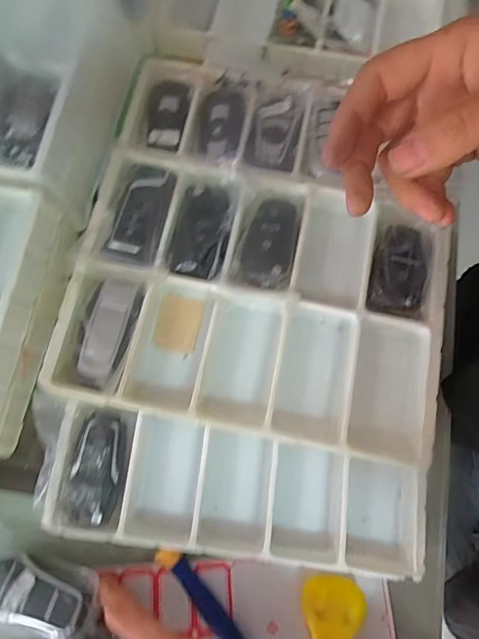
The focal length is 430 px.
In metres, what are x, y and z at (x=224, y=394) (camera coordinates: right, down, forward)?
(-0.010, 0.049, 0.281)

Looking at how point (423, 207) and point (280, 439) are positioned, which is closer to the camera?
point (423, 207)

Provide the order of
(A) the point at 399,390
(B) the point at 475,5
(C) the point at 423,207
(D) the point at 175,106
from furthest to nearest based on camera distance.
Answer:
(B) the point at 475,5 > (D) the point at 175,106 > (A) the point at 399,390 > (C) the point at 423,207

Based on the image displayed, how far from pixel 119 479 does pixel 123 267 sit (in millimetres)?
140

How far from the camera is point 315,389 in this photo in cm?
28.5

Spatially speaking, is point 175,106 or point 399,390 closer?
point 399,390

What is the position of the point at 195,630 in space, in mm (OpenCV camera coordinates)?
(-28, 197, 270)

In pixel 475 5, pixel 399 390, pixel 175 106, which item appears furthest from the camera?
pixel 475 5

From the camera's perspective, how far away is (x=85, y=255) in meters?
0.281

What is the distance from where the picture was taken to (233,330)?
281 mm

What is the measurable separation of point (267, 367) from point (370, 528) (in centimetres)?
12.7

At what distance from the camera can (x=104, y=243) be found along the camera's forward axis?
0.285 metres

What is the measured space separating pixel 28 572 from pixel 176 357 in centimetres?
15.7

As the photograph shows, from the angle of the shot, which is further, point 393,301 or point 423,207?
point 393,301

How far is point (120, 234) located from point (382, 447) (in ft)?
0.727

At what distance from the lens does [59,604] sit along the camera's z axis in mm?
245

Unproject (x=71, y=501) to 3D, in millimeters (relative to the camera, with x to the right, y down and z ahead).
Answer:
(-107, 115, 271)

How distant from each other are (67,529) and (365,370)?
0.217 m

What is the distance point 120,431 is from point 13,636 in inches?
4.98

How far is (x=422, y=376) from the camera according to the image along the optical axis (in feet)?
0.920

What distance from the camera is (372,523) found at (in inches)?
11.18

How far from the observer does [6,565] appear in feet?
0.876

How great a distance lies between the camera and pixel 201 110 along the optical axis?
344mm
